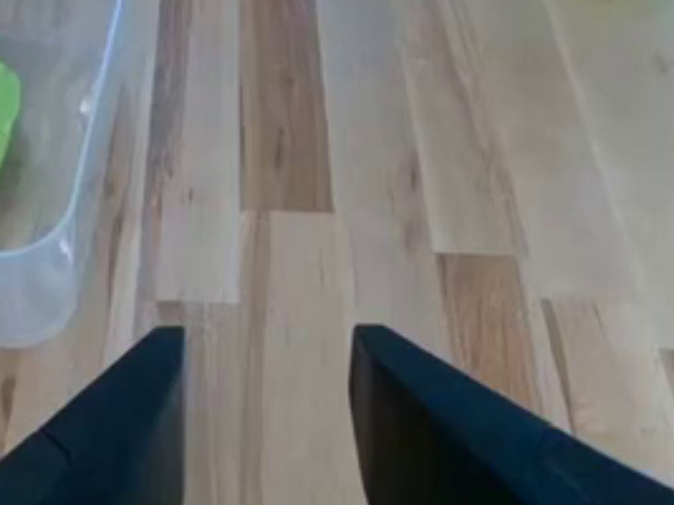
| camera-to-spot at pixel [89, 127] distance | 345 millimeters |
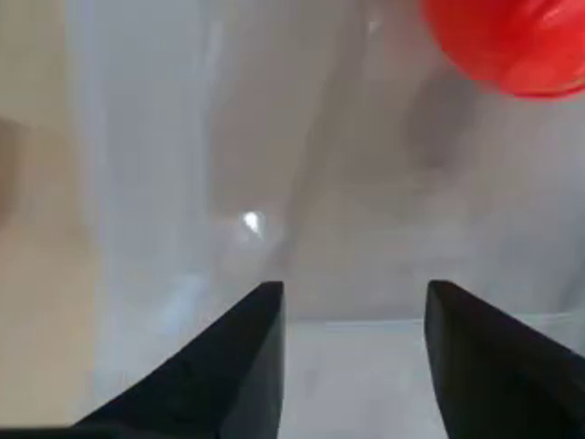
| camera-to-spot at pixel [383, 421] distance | 176 millimeters |
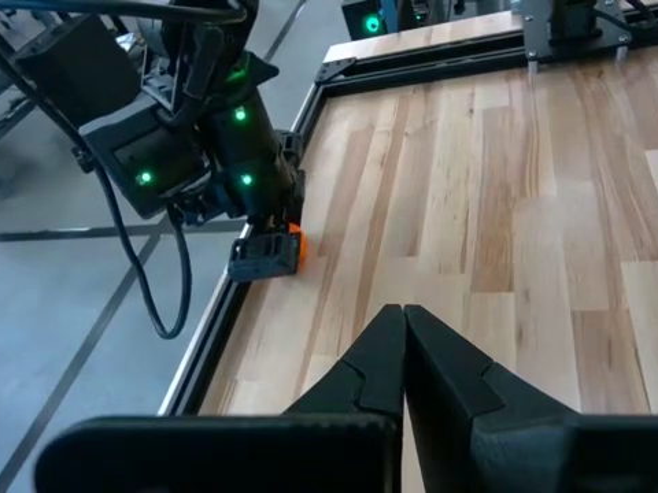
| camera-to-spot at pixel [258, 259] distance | 432 millimeters |
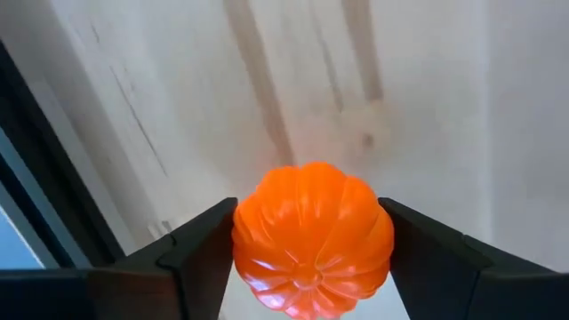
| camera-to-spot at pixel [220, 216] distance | 87 millimeters |
